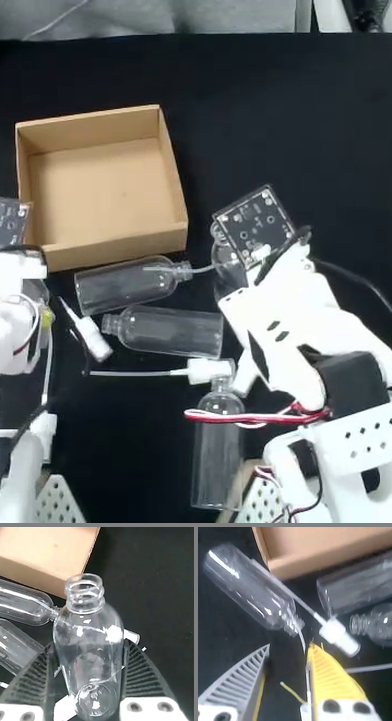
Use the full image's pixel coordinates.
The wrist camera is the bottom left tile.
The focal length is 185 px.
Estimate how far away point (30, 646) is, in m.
0.213
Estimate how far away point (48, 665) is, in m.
0.109
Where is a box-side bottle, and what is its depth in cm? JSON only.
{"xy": [7, 598], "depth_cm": 21.6}
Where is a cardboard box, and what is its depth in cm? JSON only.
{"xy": [36, 551], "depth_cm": 27.7}
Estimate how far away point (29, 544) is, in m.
0.279
